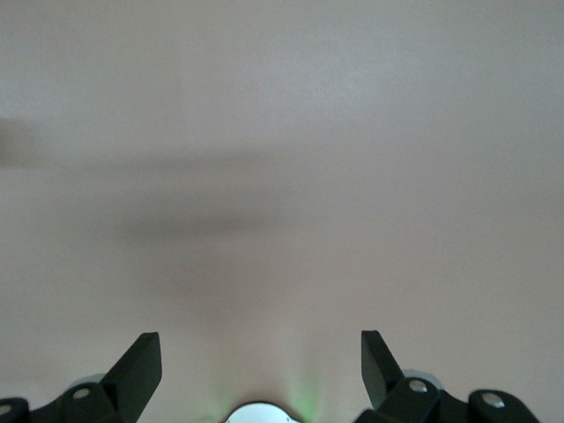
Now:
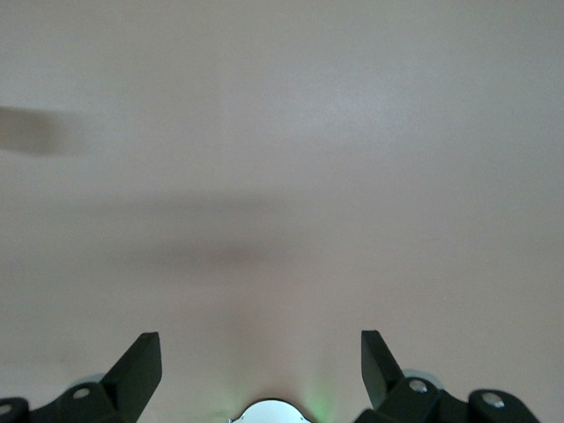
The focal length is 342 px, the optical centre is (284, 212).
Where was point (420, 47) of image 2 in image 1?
[401, 33]
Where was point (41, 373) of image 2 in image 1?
[16, 391]
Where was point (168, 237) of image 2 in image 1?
[138, 248]
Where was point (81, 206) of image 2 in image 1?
[39, 220]
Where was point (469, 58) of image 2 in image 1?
[453, 44]
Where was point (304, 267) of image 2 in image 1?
[284, 272]
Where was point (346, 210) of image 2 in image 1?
[326, 212]
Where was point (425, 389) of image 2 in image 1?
on the gripper
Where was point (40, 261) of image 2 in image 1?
[0, 280]
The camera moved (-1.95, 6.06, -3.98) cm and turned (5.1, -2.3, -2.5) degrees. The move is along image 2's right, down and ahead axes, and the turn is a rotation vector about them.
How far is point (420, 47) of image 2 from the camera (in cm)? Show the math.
In image 1: (401, 33)
Lens distortion: small
Without the rotation = (401, 33) rotated by (-5.1, 2.3, 2.5) degrees = (418, 73)
Parallax in y = 73 − 47 = 26 px
Pixels from centre = 73 − 212 = -139 px
Depth = (focal length × move down − pixels from centre × move ahead) / parallax = (342 × 6.06 − (-139) × (-3.98)) / 26 = (2072.52 − 553.22) / 26 = 1519.3 / 26 = 58.4 cm
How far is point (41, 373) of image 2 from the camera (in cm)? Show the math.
In image 1: (16, 391)
Lens distortion: small
Without the rotation = (16, 391) rotated by (-5.1, 2.3, 2.5) degrees = (17, 413)
Parallax in y = 413 − 373 = 40 px
Pixels from centre = 413 − 212 = 201 px
Depth = (focal length × move down − pixels from centre × move ahead) / parallax = (342 × 6.06 − 201 × (-3.98)) / 40 = (2072.52 − (-799.98)) / 40 = 2872.5 / 40 = 71.8 cm
